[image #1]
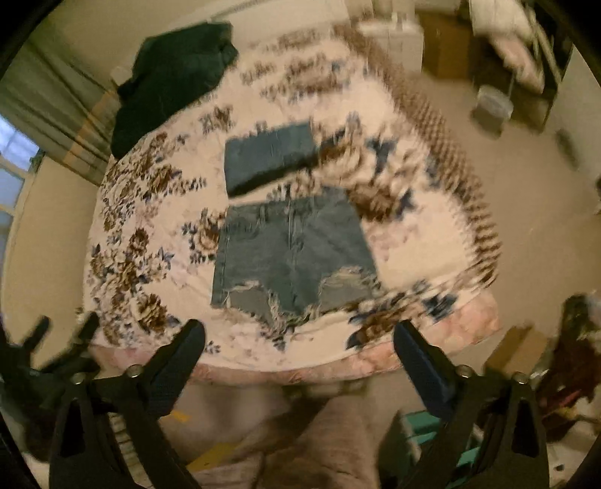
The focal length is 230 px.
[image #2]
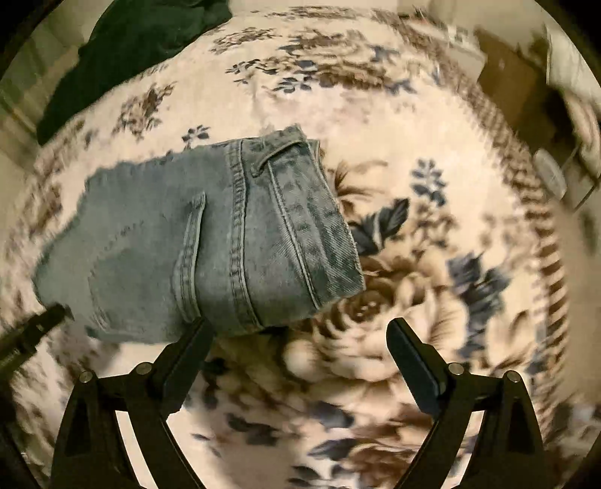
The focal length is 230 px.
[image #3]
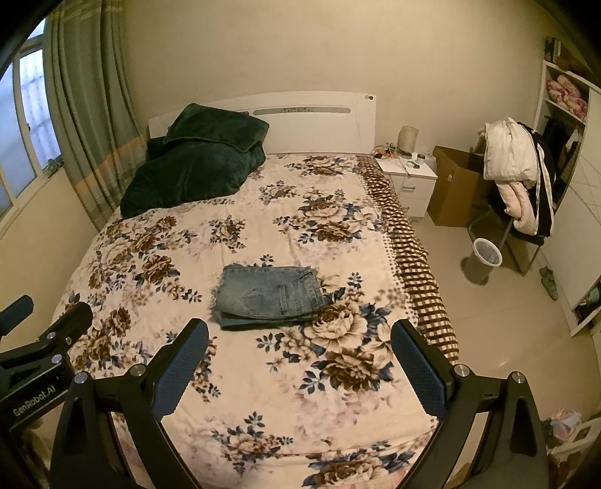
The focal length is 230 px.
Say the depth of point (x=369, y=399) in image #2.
around 18.5 cm
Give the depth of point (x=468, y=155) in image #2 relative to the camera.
around 26.0 cm
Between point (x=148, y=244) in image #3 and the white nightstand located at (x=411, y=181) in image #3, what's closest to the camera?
point (x=148, y=244) in image #3
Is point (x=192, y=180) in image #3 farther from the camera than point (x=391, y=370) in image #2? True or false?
true
